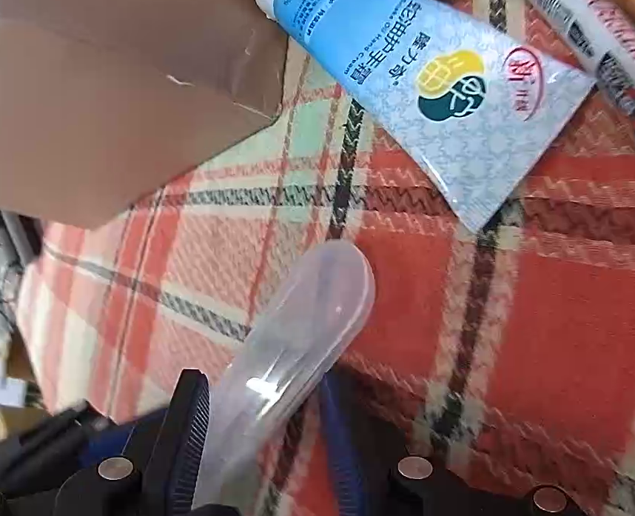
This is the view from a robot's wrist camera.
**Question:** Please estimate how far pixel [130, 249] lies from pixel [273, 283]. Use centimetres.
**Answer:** 15.9 cm.

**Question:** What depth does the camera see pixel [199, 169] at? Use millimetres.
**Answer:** 215 mm.

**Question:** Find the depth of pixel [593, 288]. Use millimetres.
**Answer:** 74 mm.

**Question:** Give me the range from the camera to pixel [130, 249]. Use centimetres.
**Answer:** 26.8 cm.

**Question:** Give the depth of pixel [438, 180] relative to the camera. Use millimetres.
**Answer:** 100 mm.

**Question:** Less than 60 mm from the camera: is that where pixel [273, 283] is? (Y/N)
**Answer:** N.

